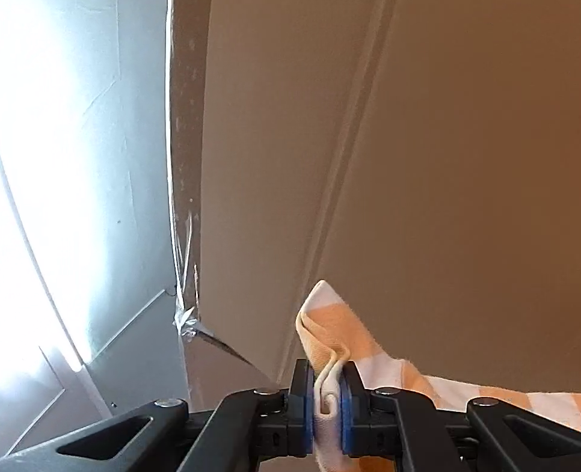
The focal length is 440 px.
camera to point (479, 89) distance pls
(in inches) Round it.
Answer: It's 8 inches away.
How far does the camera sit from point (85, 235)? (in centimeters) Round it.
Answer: Somewhere near 130 centimeters.
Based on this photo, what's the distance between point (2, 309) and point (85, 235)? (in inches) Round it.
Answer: Roughly 14 inches.
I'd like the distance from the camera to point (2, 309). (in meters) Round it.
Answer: Roughly 1.08 meters from the viewpoint.
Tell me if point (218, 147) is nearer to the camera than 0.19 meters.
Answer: no
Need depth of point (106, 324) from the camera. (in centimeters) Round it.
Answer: The depth is 155 centimeters.
